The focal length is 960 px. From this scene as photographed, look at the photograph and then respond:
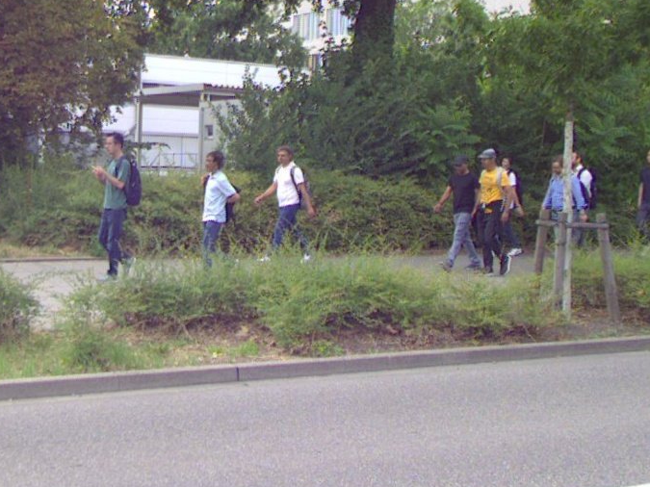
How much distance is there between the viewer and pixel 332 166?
17.8m

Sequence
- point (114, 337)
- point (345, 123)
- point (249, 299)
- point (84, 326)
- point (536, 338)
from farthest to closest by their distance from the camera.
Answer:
point (345, 123), point (536, 338), point (249, 299), point (114, 337), point (84, 326)

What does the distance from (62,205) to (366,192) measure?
199 inches

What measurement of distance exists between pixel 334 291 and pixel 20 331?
2.90 metres

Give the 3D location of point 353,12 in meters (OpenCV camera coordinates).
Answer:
(0.67, -5.55, 24.27)

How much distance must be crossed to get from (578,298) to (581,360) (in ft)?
8.74

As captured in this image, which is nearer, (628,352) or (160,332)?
(160,332)

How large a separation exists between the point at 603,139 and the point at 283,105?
5.91m

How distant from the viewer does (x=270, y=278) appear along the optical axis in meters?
9.21

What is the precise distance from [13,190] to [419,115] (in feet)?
23.9

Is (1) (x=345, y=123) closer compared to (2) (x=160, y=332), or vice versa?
(2) (x=160, y=332)

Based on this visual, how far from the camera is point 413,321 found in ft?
30.9

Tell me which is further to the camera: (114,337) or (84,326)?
(114,337)

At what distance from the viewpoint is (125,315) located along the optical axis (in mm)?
7376

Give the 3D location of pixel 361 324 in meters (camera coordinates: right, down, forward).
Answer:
(0.31, 0.73, 9.31)

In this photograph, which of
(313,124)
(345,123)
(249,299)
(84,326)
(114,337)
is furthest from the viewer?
(313,124)

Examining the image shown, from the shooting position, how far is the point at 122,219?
1148cm

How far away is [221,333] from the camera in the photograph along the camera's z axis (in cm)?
877

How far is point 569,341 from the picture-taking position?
31.1ft

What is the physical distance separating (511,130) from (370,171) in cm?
307

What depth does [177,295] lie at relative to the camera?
878 centimetres

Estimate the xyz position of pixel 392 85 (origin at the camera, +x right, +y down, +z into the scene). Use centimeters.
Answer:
(121, -288, 1860)

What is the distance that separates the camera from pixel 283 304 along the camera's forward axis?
8410 mm
